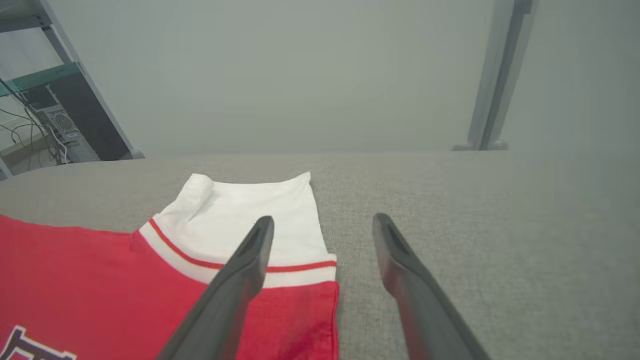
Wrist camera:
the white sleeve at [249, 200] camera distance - 22 centimetres
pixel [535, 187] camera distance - 20 centimetres
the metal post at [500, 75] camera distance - 44 centimetres
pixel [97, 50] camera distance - 53 centimetres
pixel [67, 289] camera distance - 17 centimetres
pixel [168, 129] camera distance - 65 centimetres
